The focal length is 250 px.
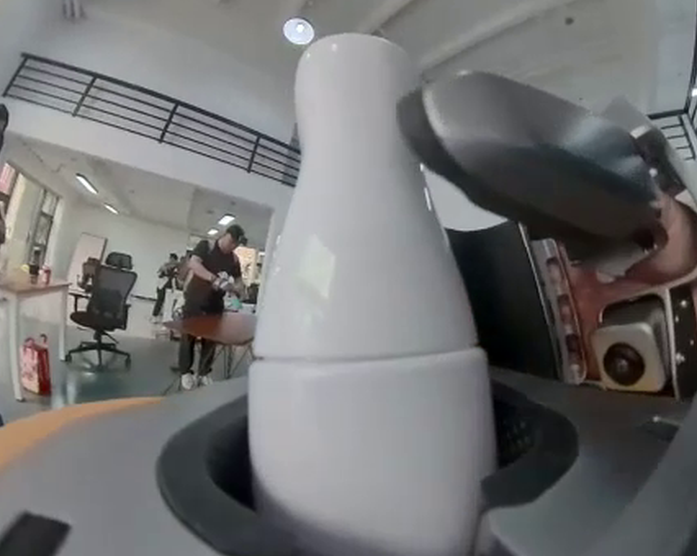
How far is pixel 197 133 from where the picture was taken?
4434 mm

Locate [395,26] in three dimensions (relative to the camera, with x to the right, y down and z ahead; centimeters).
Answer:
(107.7, -632.7, 422.9)

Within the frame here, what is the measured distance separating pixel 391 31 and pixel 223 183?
18.997 ft

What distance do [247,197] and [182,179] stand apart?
146.2 centimetres

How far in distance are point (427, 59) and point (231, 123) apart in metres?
5.576

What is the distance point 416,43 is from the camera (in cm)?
460.0

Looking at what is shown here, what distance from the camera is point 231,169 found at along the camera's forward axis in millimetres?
4925

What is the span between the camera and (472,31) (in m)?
3.780

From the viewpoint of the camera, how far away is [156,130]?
12.721ft

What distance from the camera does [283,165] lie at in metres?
5.850

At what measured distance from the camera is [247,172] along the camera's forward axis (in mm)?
5149

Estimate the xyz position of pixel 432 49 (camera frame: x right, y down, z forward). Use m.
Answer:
(2.210, -6.125, 4.682)

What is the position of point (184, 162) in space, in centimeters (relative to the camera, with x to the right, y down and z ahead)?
(-351.2, -229.6, 432.1)

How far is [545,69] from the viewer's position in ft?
13.188

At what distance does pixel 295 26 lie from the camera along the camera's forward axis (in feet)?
11.797

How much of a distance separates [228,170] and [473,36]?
687.5 cm
